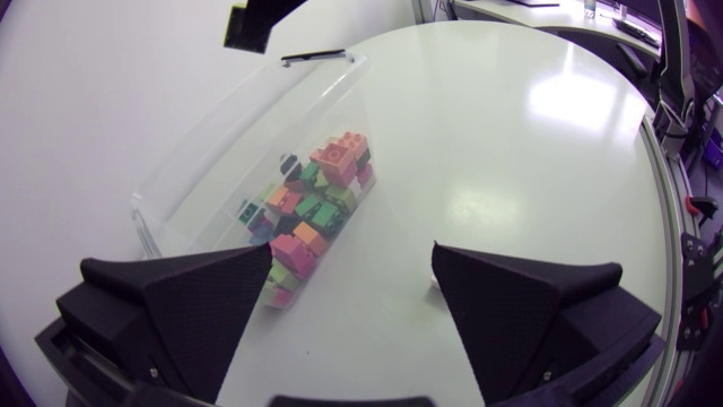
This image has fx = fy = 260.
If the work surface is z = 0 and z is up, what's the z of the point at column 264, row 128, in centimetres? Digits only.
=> 10.5
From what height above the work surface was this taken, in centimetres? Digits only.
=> 27.3
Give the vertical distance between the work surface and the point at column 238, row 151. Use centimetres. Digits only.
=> 10.8
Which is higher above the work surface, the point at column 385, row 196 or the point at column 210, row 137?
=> point at column 210, row 137
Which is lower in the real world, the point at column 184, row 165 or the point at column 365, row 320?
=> point at column 365, row 320
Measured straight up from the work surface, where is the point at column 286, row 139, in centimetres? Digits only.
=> 17.4
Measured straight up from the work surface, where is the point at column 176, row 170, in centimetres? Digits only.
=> 15.4
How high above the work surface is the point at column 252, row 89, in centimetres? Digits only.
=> 16.2
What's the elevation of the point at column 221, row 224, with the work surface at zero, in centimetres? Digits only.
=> 17.0
